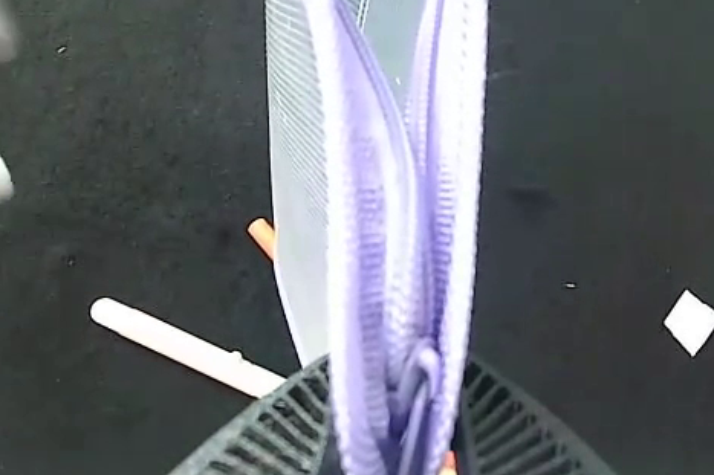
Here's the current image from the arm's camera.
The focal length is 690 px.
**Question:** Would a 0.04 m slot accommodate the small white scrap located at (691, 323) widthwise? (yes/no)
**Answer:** yes

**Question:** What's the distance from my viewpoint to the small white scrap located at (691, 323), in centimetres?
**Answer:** Approximately 31.8 cm.

